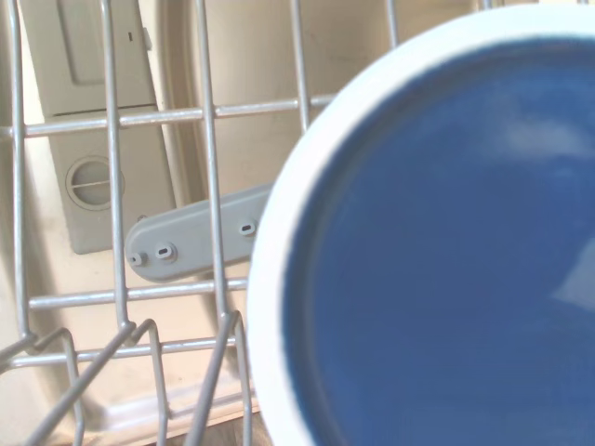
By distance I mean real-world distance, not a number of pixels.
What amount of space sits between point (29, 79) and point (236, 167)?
0.536 ft

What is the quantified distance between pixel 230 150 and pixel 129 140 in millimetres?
84

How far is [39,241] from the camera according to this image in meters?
0.413

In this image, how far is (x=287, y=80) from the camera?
0.472 m

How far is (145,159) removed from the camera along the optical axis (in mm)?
415

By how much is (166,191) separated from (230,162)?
0.065m

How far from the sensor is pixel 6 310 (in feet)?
1.329

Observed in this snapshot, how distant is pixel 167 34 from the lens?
0.430 meters

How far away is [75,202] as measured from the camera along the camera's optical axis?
0.405 m

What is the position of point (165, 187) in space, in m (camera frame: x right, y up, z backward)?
(-0.106, 0.029, -0.422)

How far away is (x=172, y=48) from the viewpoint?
1.419ft

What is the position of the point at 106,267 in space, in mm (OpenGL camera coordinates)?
(-151, -31, -427)

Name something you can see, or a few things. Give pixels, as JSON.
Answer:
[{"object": "mug", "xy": [446, 260]}, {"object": "rack", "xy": [116, 297]}]

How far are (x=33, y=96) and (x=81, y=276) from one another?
0.443ft

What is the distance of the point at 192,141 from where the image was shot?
44.7 cm
